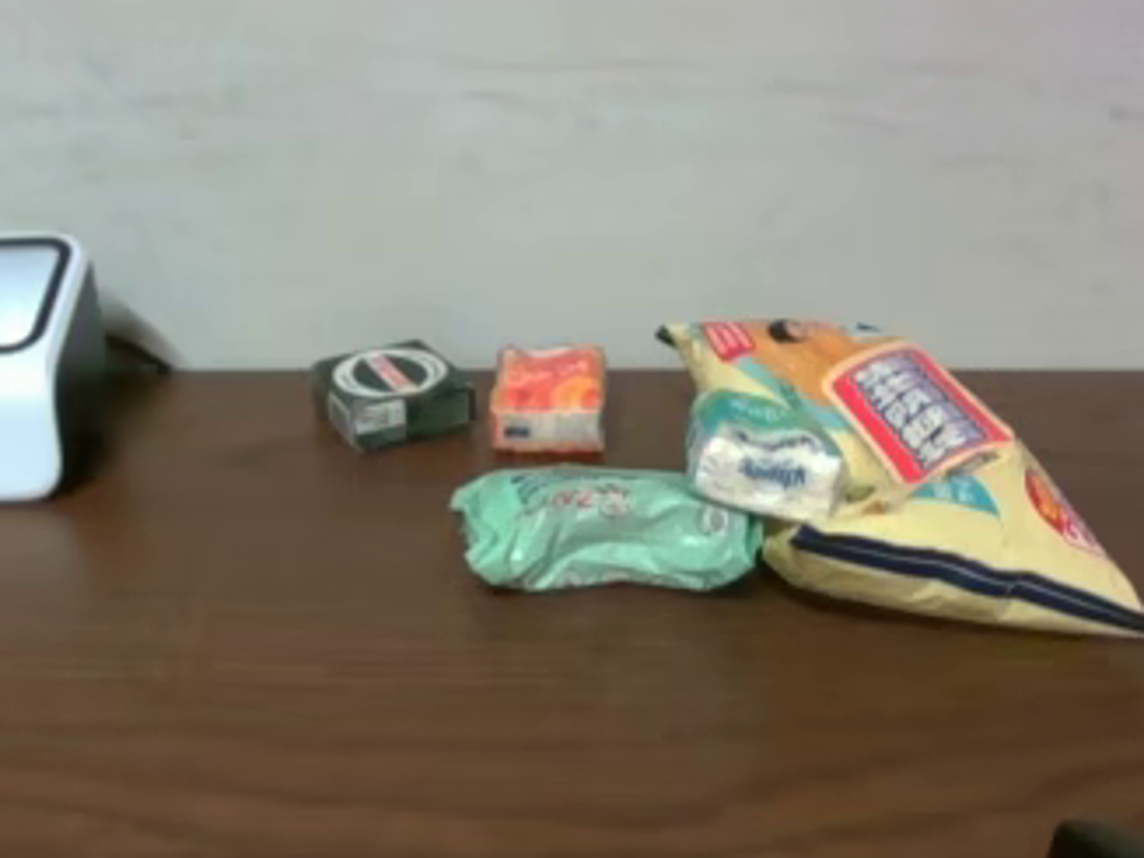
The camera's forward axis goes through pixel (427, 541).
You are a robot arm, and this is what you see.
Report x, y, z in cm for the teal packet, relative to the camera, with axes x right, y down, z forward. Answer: (5.3, -0.5, 41.3)
